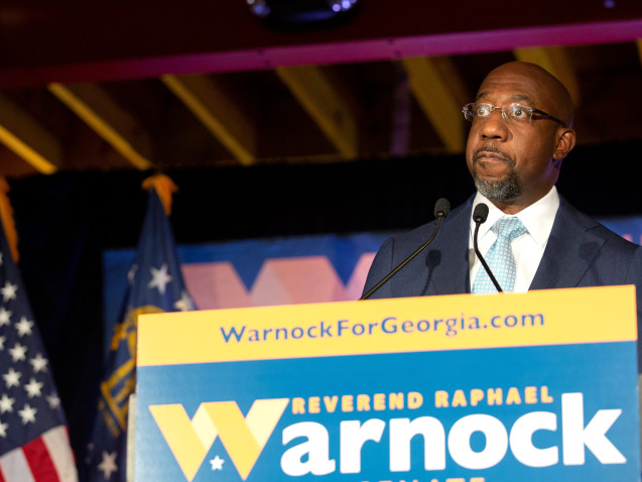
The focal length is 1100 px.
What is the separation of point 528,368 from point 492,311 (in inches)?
3.6

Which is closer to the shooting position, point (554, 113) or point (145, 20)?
point (554, 113)

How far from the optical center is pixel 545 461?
1424mm

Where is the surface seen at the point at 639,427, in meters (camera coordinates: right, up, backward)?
(0.41, -0.24, -1.41)

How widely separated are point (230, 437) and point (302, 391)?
0.40 ft

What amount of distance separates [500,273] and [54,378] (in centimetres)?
349

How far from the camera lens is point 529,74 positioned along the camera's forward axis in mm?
2319

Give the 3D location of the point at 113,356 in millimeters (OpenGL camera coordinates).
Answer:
(-905, -503, -4797)

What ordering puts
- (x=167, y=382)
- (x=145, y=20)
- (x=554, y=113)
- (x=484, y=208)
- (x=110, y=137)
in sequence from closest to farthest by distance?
(x=167, y=382) < (x=484, y=208) < (x=554, y=113) < (x=145, y=20) < (x=110, y=137)

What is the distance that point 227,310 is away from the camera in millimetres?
1575

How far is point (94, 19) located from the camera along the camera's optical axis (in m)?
4.41

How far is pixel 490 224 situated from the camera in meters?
2.22

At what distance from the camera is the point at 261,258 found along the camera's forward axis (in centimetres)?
510

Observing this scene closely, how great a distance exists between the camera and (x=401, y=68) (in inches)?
203

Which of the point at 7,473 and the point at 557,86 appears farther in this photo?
the point at 7,473

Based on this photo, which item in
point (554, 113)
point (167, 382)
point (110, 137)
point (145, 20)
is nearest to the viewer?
point (167, 382)

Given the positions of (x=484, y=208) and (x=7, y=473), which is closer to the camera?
(x=484, y=208)

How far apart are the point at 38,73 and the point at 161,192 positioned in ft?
2.70

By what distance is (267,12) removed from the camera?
3.99 meters

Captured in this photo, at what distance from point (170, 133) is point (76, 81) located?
150cm

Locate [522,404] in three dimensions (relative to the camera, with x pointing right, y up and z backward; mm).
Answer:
(266, -216, -1452)

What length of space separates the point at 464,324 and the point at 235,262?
12.1 feet

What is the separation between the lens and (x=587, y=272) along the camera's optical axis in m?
2.07
